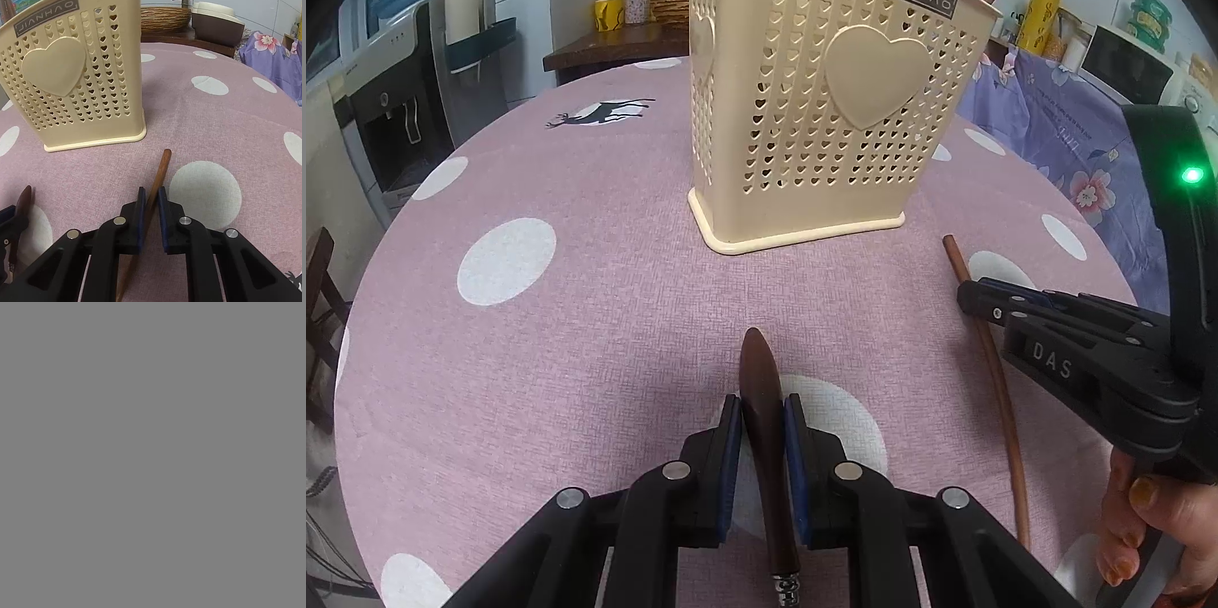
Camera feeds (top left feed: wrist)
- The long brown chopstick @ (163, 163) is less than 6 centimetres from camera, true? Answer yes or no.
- No.
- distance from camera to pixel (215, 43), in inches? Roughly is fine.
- 19 inches.
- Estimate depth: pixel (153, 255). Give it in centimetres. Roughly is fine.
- 10 centimetres.
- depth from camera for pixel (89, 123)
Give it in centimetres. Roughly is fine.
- 14 centimetres.
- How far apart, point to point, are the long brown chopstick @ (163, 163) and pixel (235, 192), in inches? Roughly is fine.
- 3 inches.
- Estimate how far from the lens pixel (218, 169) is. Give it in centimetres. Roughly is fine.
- 14 centimetres.
